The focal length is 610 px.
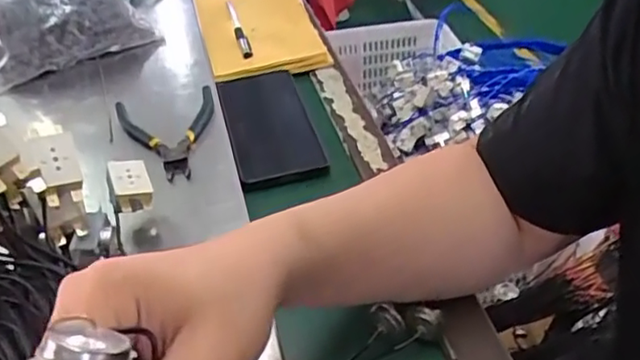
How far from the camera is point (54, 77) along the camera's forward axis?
0.653m

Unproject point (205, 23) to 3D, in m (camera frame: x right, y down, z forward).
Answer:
(-0.140, -0.191, 0.746)

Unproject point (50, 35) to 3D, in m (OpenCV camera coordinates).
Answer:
(-0.276, -0.148, 0.624)

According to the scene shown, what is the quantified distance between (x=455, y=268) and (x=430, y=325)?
4.0 cm

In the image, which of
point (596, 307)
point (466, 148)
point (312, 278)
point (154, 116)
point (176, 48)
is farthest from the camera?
point (596, 307)

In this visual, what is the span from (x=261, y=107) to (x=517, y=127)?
0.336 metres

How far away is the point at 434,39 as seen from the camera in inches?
70.64

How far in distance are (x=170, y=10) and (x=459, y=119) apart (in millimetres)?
586

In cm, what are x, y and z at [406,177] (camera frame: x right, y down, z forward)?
(5.7, -0.1, 40.2)

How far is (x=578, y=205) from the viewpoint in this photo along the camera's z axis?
35.3 centimetres

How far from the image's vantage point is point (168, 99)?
0.755 m

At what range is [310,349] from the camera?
414 mm

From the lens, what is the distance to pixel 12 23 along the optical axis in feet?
2.040

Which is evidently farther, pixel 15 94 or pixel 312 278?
pixel 15 94

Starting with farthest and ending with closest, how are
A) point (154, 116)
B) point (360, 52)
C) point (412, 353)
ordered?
1. point (360, 52)
2. point (154, 116)
3. point (412, 353)

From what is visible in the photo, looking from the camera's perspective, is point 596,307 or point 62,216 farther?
point 596,307

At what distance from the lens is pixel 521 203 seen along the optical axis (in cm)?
39.4

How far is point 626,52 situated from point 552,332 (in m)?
0.878

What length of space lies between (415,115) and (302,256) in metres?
0.917

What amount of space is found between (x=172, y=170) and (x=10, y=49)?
10.16 inches

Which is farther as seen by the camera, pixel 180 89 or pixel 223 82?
pixel 180 89

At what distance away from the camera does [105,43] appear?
26.26 inches

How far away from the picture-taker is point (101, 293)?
0.229 m
